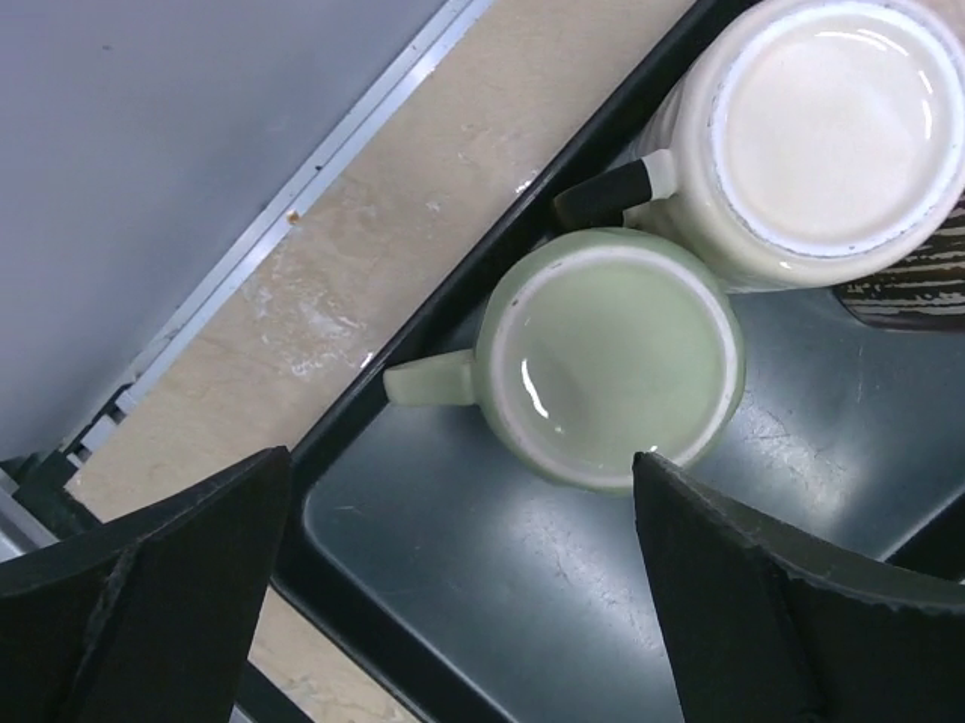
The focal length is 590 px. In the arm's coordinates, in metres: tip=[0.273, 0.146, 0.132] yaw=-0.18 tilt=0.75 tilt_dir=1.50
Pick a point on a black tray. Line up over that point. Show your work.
Black tray: at (484, 588)
Where the gripper would land: (496, 394)
Error right in the image: about -0.006 m
Error up in the image: about -0.092 m
Image right, in the arm's axes = (cos(yaw), sin(yaw)) = (cos(-0.18), sin(-0.18)) = (0.984, -0.179)
Image up, in the arm's axes = (-sin(yaw), cos(yaw)) = (0.179, 0.984)
Move = error right * image right + error up * image up = -0.006 * (0.984, -0.179) + (-0.092) * (0.179, 0.984) = (-0.022, -0.089) m
New position = tip + move = (0.273, 0.146) + (-0.022, -0.089) = (0.251, 0.057) m
Distance to move = sqrt((-0.022)^2 + (-0.089)^2) = 0.092 m
Lined up before the move (within 0.02 m)? 0.092 >= 0.02, so no
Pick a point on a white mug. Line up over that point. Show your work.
White mug: at (802, 161)
Where the gripper would land: (496, 394)
Error right in the image: about 0.091 m
Error up in the image: about 0.081 m
Image right, in the arm's axes = (cos(yaw), sin(yaw)) = (cos(-0.18), sin(-0.18)) = (0.984, -0.179)
Image up, in the arm's axes = (-sin(yaw), cos(yaw)) = (0.179, 0.984)
Move = error right * image right + error up * image up = 0.091 * (0.984, -0.179) + 0.081 * (0.179, 0.984) = (0.104, 0.063) m
New position = tip + move = (0.273, 0.146) + (0.104, 0.063) = (0.377, 0.209) m
Distance to move = sqrt(0.104^2 + 0.063^2) = 0.122 m
Lined up before the move (within 0.02 m)? 0.122 >= 0.02, so no
